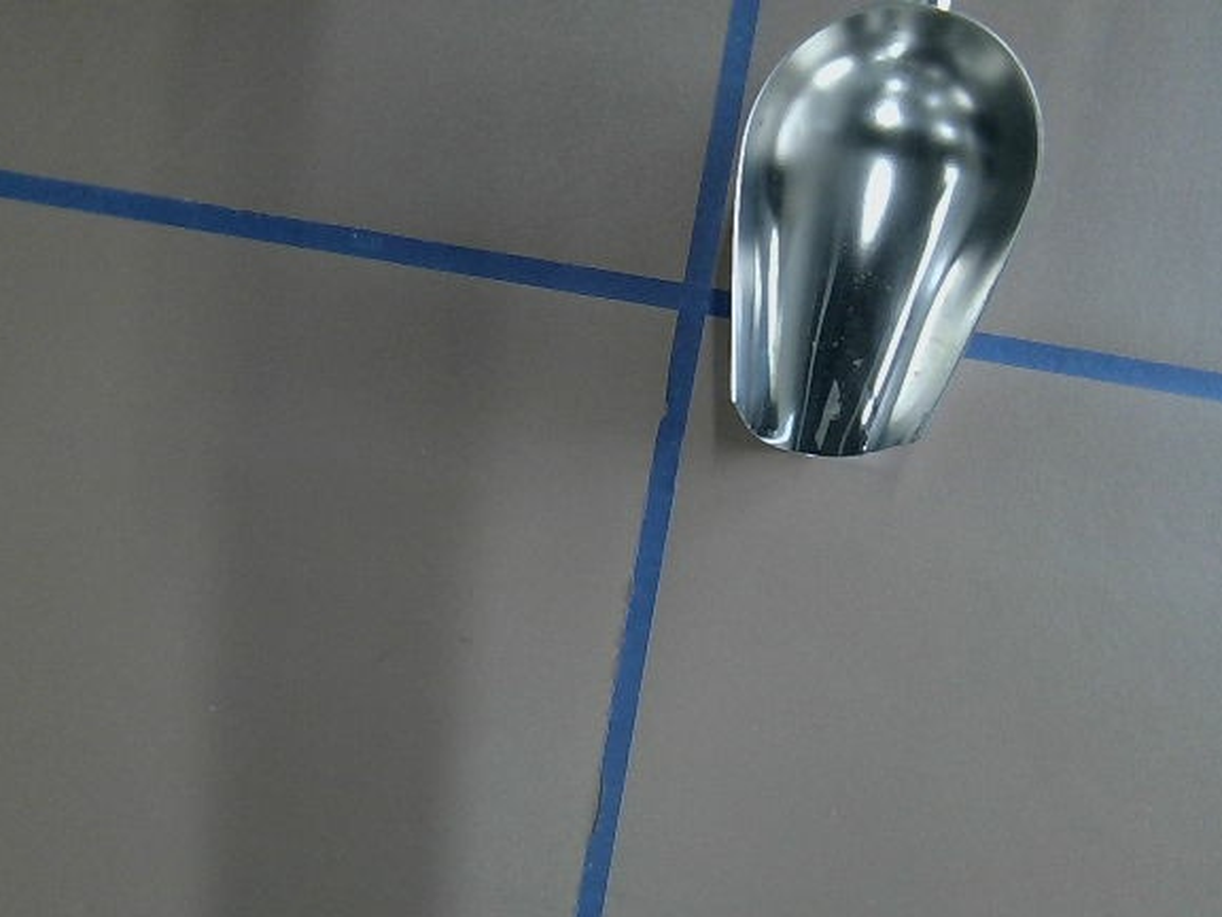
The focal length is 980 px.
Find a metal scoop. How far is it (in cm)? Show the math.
Location: (881, 223)
Opposite edges: (733, 183), (997, 277)
Apparent size = √((997 - 733)² + (277 - 183)²) = 280 px
True size ≈ 9.5 cm
Depth = focal length · true size / apparent size = 980 · 9.5 / 280 = 33.2 cm
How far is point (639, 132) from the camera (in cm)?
35.5
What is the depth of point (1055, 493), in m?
0.362
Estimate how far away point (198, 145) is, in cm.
35.4
